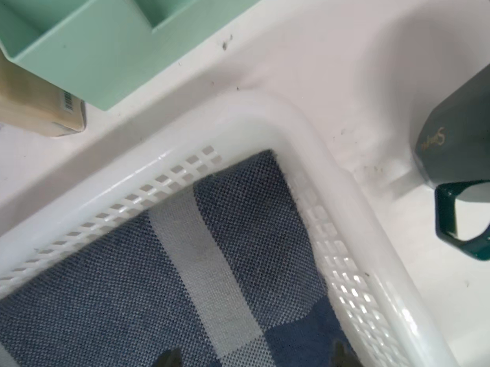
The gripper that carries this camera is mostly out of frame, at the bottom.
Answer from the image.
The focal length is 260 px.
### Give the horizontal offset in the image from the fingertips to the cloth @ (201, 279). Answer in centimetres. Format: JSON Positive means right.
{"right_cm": -3.2}

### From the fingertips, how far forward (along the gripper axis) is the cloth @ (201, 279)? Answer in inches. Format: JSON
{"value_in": 2.6}

